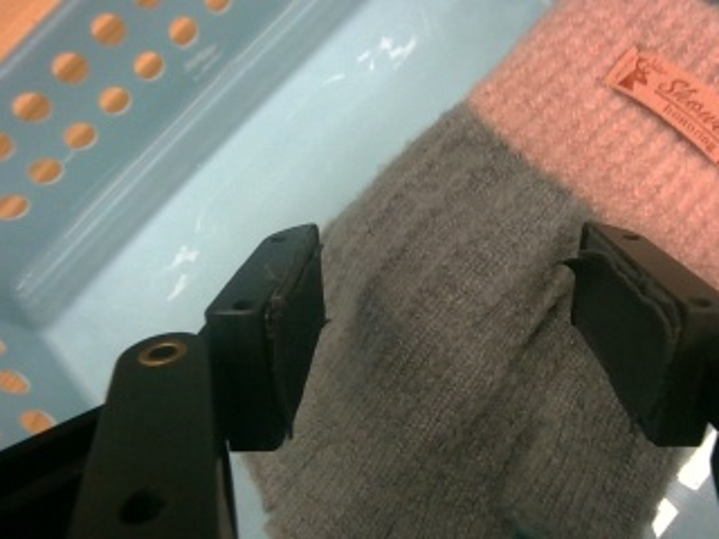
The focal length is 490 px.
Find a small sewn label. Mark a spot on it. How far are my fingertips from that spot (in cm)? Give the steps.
Where the fingertips would meet: at (439, 248), depth: about 10.8 cm
Small sewn label: at (679, 108), depth: about 13.7 cm
Forward = object depth - fingertip depth = 13.7 - 10.8 = 2.9 cm
Right of the fingertips: about 6.9 cm
Down from the fingertips: about -4.1 cm
Total distance = sqrt(forward^2 + right^2 + down^2) = sqrt(2.9^2 + 6.9^2 + (-4.1)^2) = 8.5 cm
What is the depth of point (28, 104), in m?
0.134
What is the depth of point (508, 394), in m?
0.113
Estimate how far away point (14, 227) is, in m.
0.153
